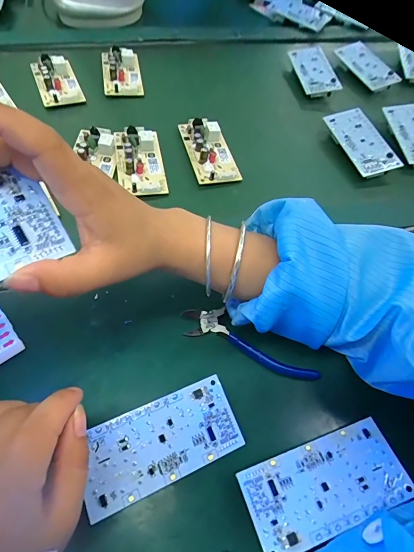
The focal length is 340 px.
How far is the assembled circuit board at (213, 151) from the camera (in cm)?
42.1
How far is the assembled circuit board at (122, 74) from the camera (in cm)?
49.9
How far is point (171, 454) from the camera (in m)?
0.242
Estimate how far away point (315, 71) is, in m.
0.510
